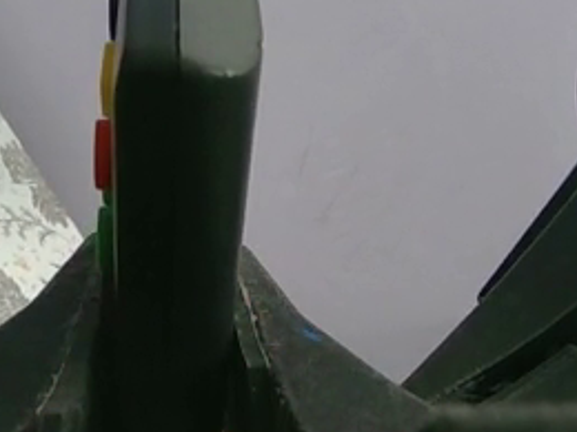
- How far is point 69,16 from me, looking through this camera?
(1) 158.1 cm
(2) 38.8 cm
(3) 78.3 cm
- (3) 78.3 cm
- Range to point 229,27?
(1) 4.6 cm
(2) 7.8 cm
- (2) 7.8 cm
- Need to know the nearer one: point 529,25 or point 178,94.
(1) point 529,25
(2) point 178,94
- (2) point 178,94
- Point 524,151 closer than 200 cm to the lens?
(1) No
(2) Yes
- (2) Yes
